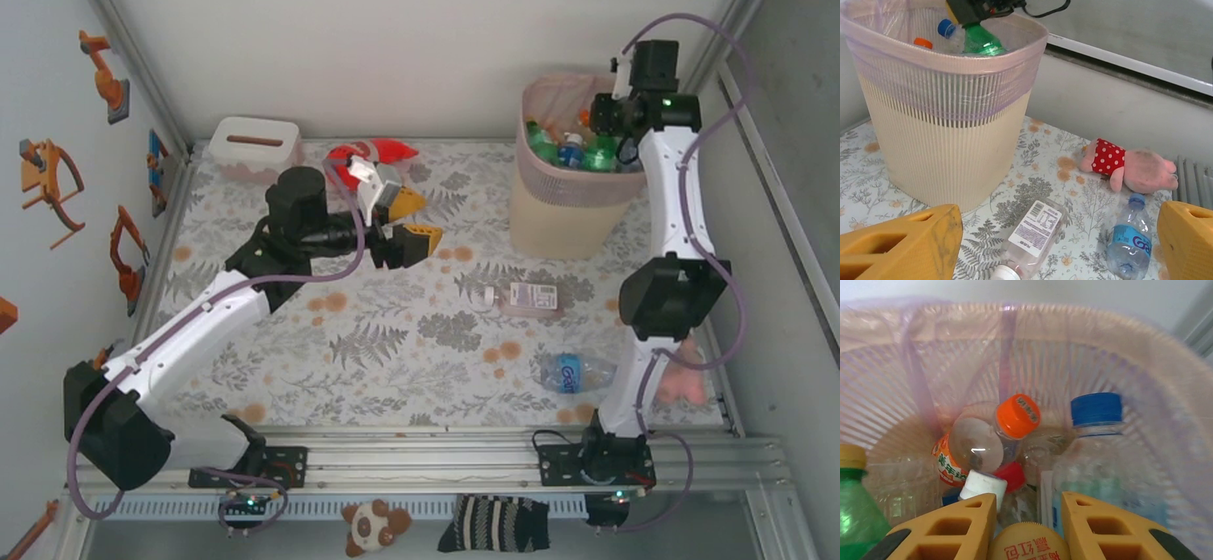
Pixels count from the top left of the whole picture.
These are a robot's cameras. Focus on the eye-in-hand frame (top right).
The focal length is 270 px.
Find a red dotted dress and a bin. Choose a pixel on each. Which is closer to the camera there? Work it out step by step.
Red dotted dress: pixel (1108, 157), depth ~ 59.0 cm
Bin: pixel (941, 109), depth ~ 32.0 cm
Compare the depths: 32.0 < 59.0
Answer: bin
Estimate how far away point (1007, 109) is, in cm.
40.2
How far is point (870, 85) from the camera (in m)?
0.336
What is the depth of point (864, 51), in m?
0.307
